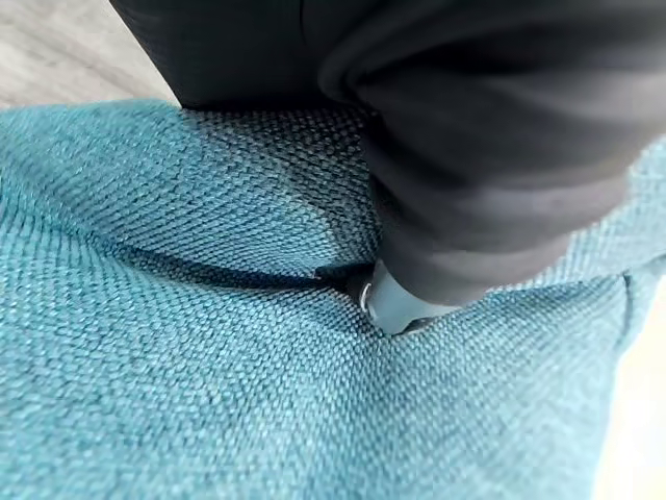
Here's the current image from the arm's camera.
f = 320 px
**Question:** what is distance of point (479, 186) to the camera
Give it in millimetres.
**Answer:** around 60 mm

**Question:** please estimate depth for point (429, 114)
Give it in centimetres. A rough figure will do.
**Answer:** around 6 cm

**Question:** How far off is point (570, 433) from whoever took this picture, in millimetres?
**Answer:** around 104 mm

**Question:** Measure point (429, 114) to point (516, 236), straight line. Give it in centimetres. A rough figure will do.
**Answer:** around 3 cm

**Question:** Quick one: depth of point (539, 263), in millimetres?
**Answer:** around 76 mm

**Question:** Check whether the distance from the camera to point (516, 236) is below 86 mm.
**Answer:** yes

